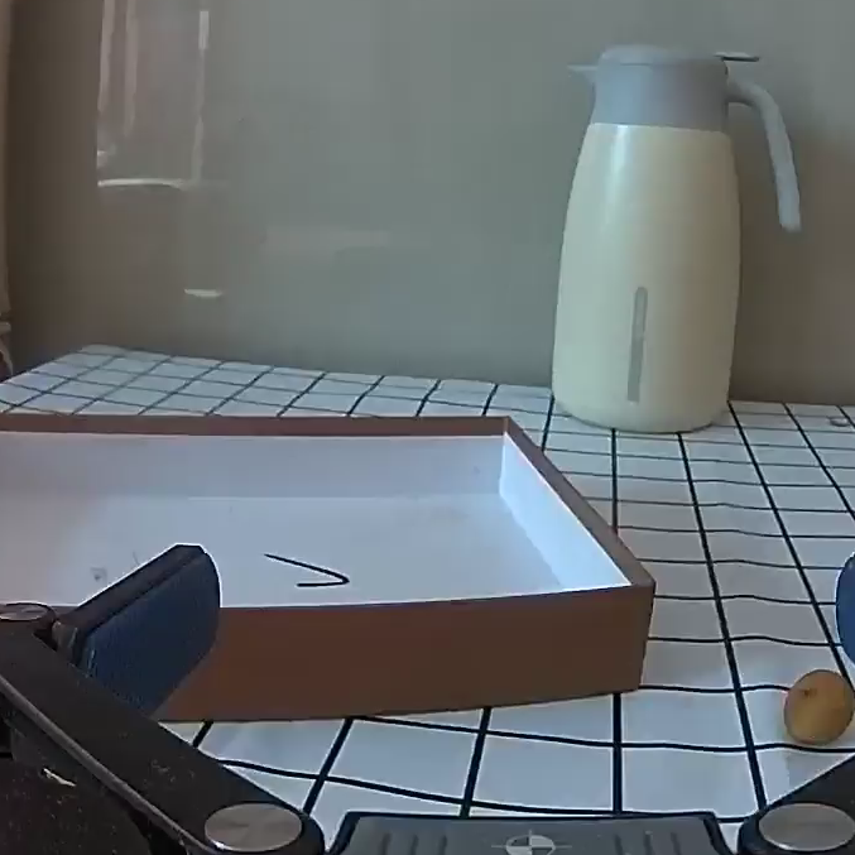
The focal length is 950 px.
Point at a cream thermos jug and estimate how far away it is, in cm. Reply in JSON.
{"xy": [654, 227], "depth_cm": 65.7}
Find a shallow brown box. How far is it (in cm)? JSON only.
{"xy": [394, 563], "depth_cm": 44.8}
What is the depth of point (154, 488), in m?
0.49
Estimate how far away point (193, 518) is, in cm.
47.1
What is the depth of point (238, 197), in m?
0.82
